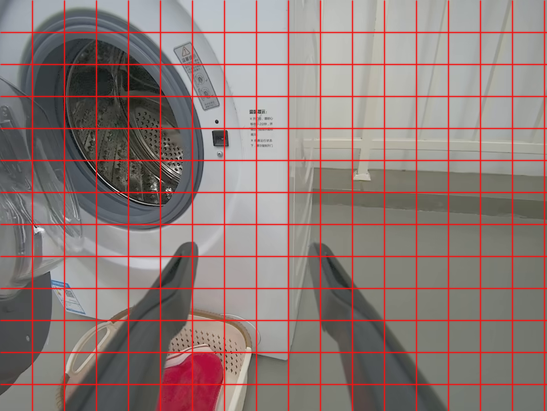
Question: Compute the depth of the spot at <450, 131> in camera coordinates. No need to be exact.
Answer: Around 49 inches

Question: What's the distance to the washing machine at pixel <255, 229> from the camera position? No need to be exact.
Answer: Around 17 inches

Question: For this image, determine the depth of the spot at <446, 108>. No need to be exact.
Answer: Around 48 inches

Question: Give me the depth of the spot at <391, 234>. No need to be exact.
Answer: Around 41 inches

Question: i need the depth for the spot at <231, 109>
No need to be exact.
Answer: Around 15 inches

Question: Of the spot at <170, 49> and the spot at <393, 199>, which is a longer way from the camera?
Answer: The spot at <393, 199>

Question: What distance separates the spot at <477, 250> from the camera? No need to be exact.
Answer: Around 37 inches

